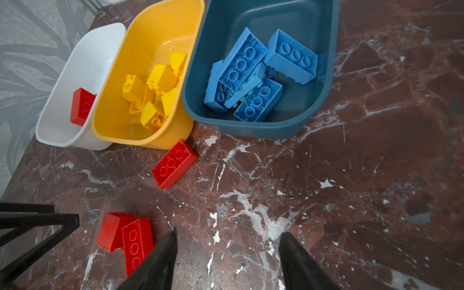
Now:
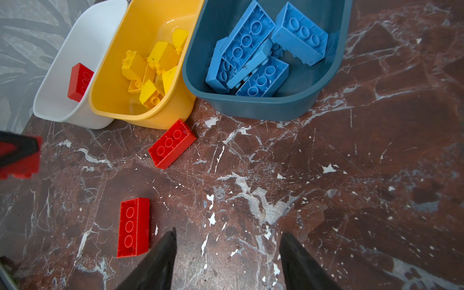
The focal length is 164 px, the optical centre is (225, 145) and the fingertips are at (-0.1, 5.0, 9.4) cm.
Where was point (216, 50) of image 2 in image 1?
[212, 72]
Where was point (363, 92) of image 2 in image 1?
[353, 108]
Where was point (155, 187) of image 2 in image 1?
[159, 207]
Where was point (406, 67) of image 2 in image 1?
[392, 84]
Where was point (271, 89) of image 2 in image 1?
[267, 108]
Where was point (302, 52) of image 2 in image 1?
[295, 73]
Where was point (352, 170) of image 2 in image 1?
[348, 184]
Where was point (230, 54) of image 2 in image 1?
[226, 76]
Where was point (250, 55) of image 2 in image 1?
[245, 77]
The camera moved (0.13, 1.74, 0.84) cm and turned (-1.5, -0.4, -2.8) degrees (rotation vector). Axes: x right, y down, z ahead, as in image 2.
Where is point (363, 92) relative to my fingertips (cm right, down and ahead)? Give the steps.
Match in image 1: (353, 108)
Lens distortion: small
With the camera's turn undone = (353, 108) rotated by (1.5, 0.4, 2.8) degrees = (357, 110)
Shift in y = 110 - 92 = 18 px
Pixels from centre = 110 - 145 = -35 px
Depth = (focal length * move down - pixels from centre * move ahead) / shift = (164 * 1.74 - (-35) * 0.84) / 18 = (285.36 - (-29.4)) / 18 = 314.76 / 18 = 17.5 cm
Right of the camera ≈ 14.7 cm
Down from the camera ≈ -5.3 cm
Offset = (right, down, depth) - fingertips = (14.7, -5.3, 17.5) - (-0.1, 5.0, 9.4) = (14.8, -10.3, 8.1) cm
Is that point where the fingertips would close? no
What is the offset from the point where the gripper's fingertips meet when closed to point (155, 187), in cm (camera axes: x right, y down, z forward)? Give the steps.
Match in image 1: (159, 207)
Lens distortion: small, but non-square pixels can throw off triangulation
Depth ≈ 24.2 cm
Right of the camera ≈ -10.4 cm
Down from the camera ≈ 5.8 cm
Offset = (right, down, depth) - fingertips = (-10.4, 5.8, 24.2) - (-0.1, 5.0, 9.4) = (-10.3, 0.8, 14.8) cm
Is that point where the fingertips would close? no
